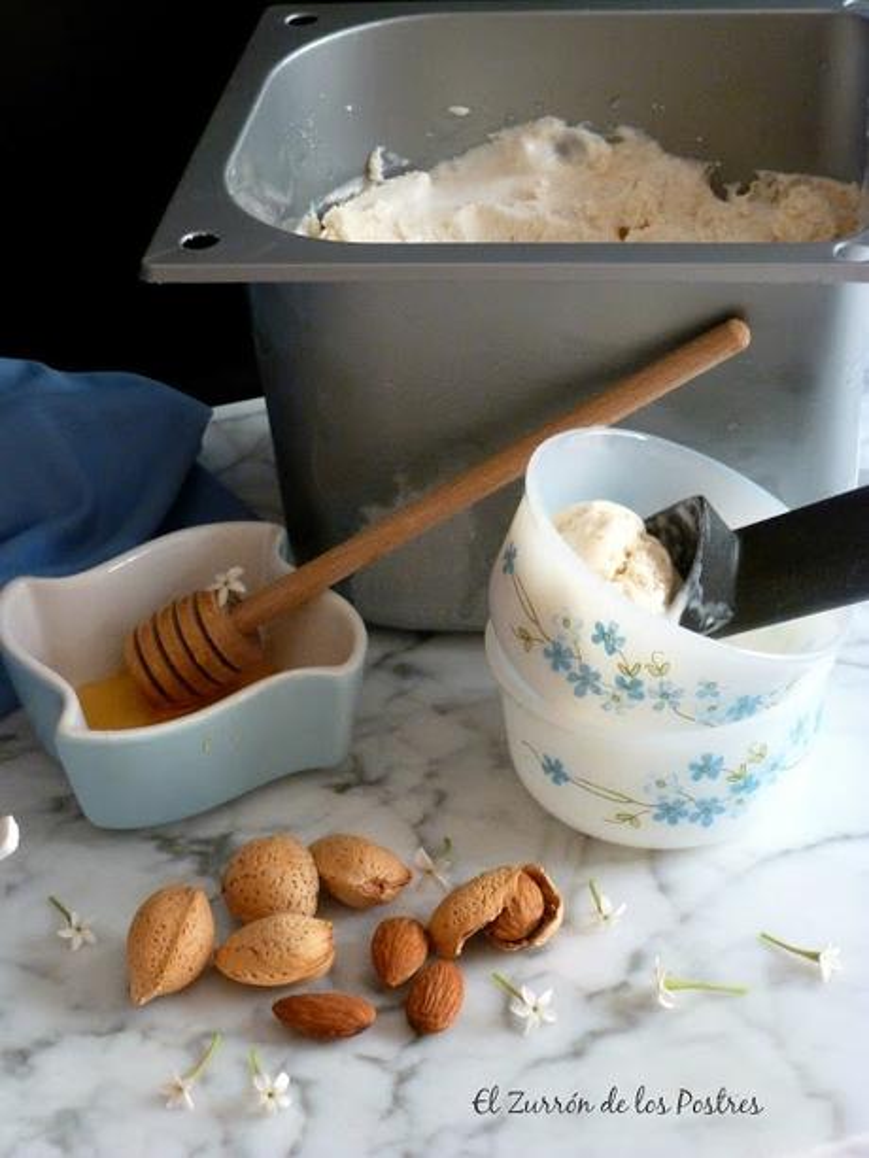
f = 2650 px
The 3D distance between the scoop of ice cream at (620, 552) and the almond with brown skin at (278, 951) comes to 12 cm.
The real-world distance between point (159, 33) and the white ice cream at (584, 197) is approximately 13 cm.
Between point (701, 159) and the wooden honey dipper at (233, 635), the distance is 20 cm.
